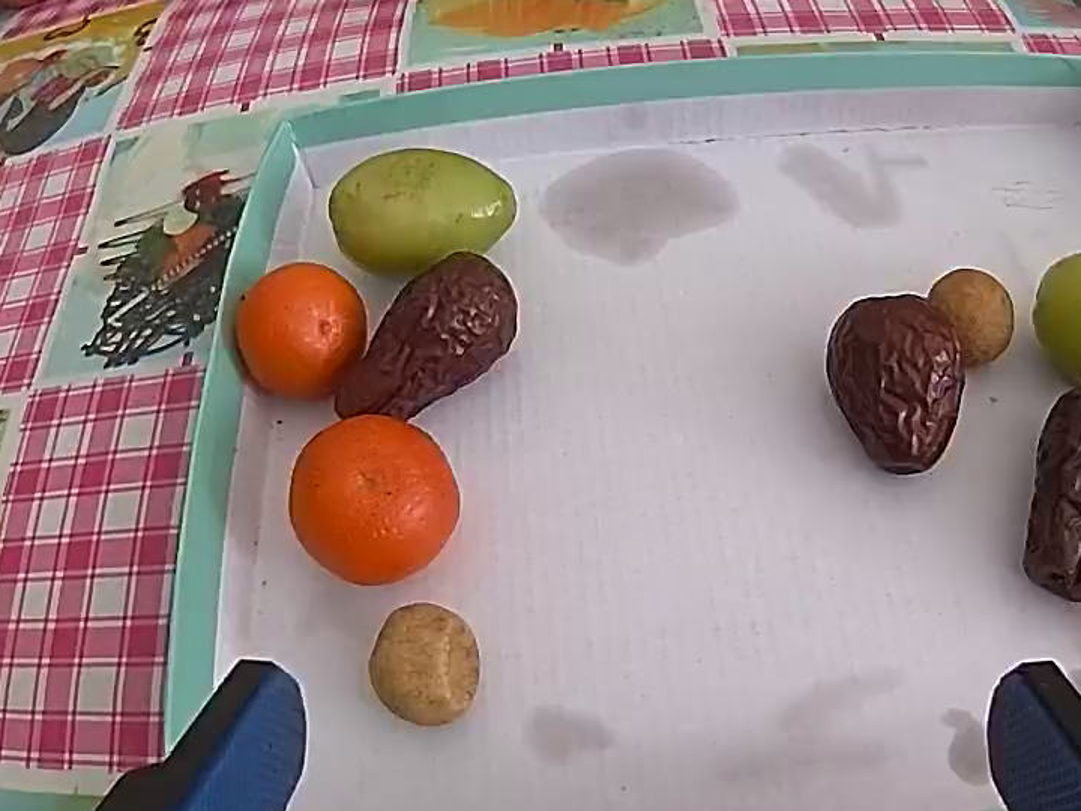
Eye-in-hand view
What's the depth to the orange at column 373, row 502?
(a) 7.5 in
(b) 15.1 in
a
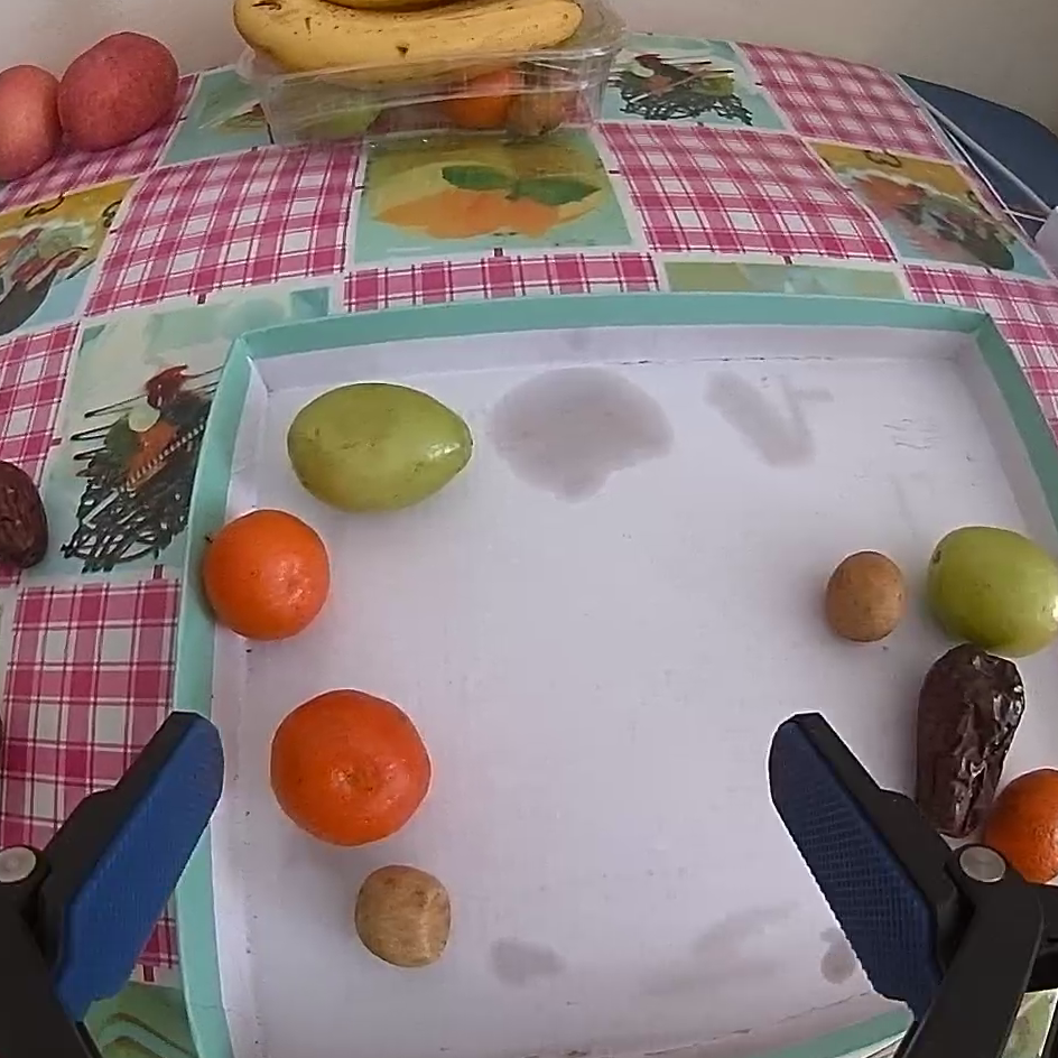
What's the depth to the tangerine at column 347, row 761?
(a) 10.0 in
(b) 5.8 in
b
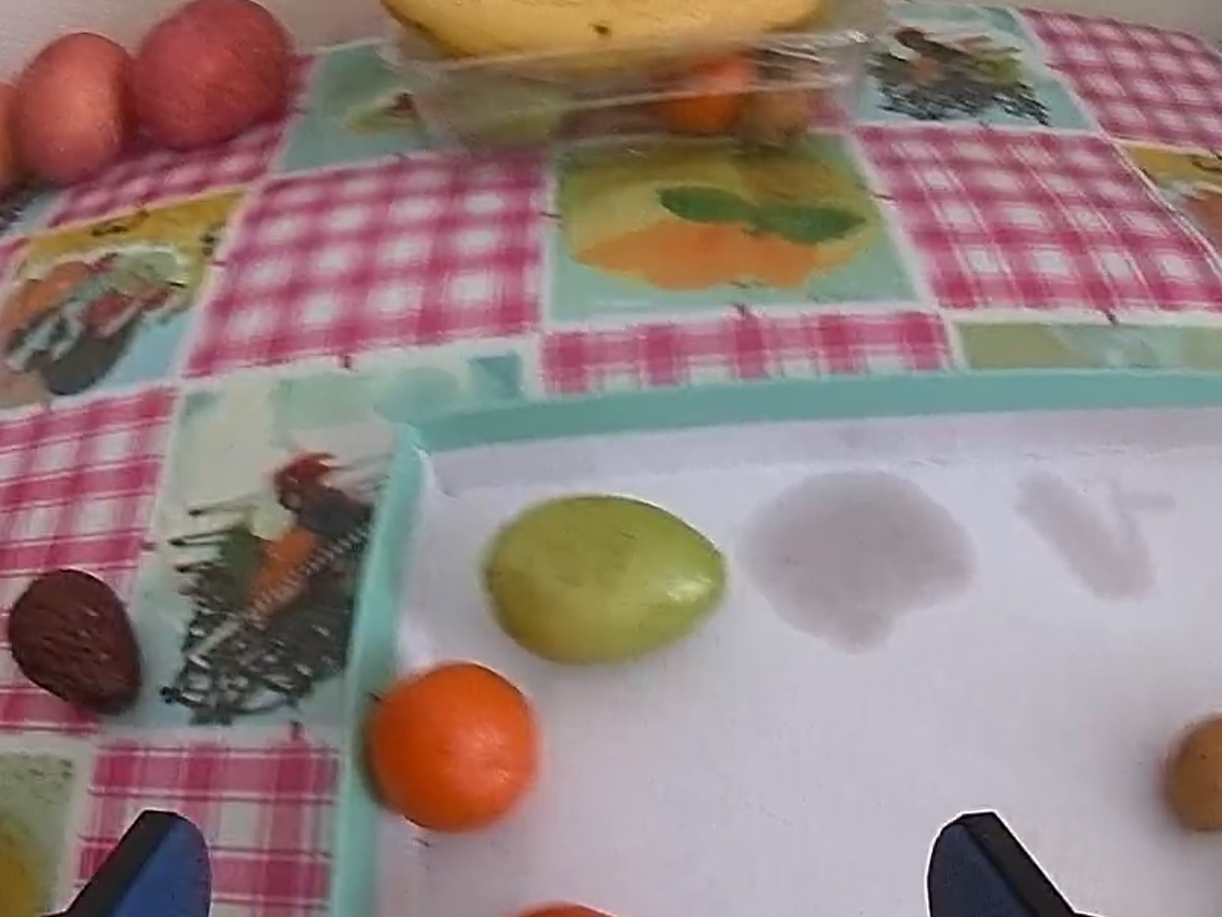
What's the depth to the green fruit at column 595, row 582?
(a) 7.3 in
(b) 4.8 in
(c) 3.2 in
a
